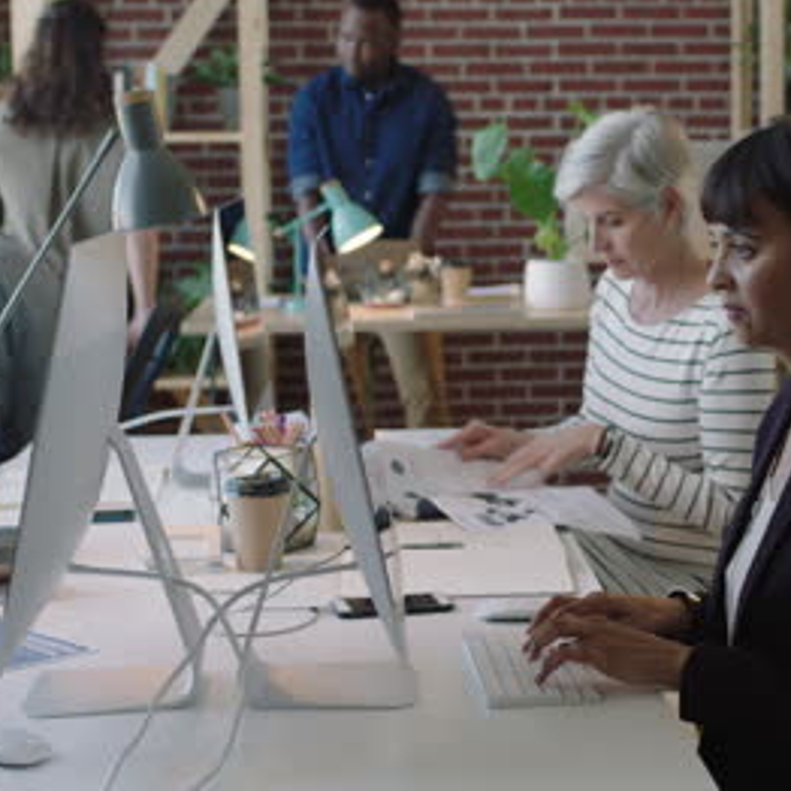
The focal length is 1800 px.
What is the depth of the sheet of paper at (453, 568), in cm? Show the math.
Endpoints: (339, 577), (571, 581)
Real size ~ 30.8 cm
Size in pixels = sqrt((571 - 339)**2 + (581 - 577)**2) = 232 px
Depth = focal length * real size / size in pixels = 1800 * 30.8 / 232 = 239.0 cm
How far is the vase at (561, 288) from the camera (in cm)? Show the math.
Endpoints: (523, 284), (591, 284)
Real size ~ 21.2 cm
Size in pixels = 591 - 523 = 68 px
Depth = focal length * real size / size in pixels = 1800 * 21.2 / 68 = 561.2 cm
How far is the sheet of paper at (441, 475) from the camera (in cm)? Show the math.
Endpoints: (367, 477), (504, 487)
Real size ~ 21.7 cm
Size in pixels = sqrt((504 - 367)**2 + (487 - 477)**2) = 137 px
Depth = focal length * real size / size in pixels = 1800 * 21.7 / 137 = 285.1 cm
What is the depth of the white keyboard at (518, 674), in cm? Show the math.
Endpoints: (478, 686), (608, 680)
Real size ~ 13.5 cm
Size in pixels = sqrt((608 - 478)**2 + (686 - 680)**2) = 130 px
Depth = focal length * real size / size in pixels = 1800 * 13.5 / 130 = 186.9 cm
